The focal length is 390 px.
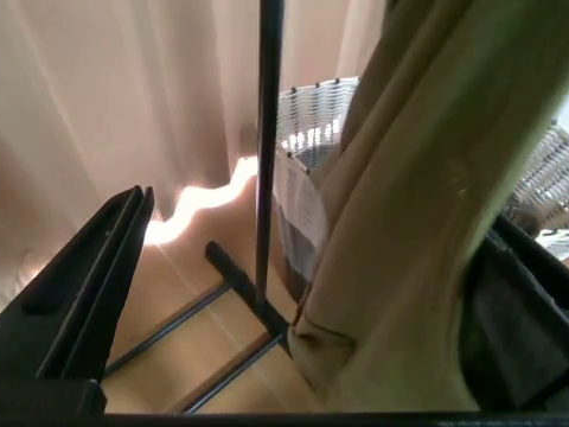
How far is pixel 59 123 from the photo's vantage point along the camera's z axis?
1.800 ft

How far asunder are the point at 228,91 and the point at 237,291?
1.421 ft

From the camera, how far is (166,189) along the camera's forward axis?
2.600 feet

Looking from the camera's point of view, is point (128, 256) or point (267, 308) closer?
point (128, 256)

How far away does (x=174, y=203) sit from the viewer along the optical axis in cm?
83.8

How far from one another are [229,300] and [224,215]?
0.733ft

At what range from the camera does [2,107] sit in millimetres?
481

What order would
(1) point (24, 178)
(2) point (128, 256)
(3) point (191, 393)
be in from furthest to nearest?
1. (3) point (191, 393)
2. (1) point (24, 178)
3. (2) point (128, 256)

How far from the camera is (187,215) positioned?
2.931 feet

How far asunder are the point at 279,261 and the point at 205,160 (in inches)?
11.69

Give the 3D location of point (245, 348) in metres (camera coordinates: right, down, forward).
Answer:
(-0.081, 0.279, 0.793)

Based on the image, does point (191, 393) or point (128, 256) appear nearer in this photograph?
point (128, 256)

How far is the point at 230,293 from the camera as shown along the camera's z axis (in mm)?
866

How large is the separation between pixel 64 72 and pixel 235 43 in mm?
279

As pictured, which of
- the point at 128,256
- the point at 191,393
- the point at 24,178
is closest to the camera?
the point at 128,256

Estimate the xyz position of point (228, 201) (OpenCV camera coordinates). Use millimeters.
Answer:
(-142, -32, 956)

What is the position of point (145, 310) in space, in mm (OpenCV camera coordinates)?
(-307, 213, 829)

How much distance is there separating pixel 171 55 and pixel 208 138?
0.658 ft

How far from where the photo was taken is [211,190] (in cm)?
88.8

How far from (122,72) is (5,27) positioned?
15.8 cm

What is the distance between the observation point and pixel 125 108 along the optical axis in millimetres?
605

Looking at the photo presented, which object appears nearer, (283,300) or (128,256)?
(128,256)

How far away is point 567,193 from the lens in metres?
0.637
